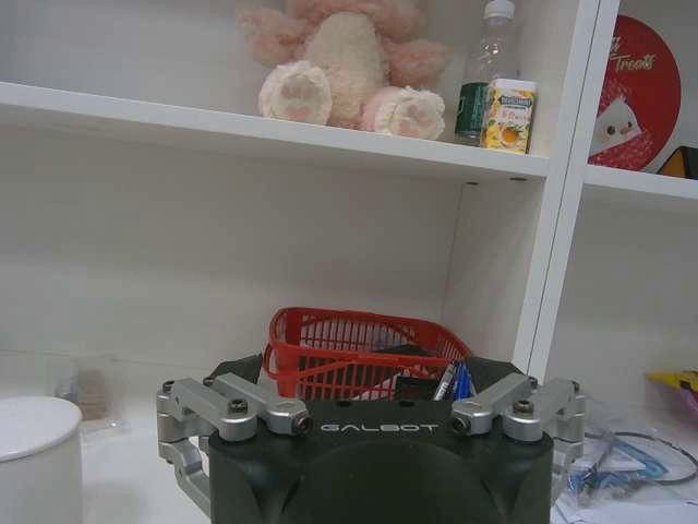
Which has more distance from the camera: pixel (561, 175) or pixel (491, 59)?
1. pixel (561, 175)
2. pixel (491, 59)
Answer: 2
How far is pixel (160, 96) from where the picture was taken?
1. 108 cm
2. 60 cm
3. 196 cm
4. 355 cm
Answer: 2
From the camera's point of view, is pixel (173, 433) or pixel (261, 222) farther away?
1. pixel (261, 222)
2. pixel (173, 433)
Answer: 1
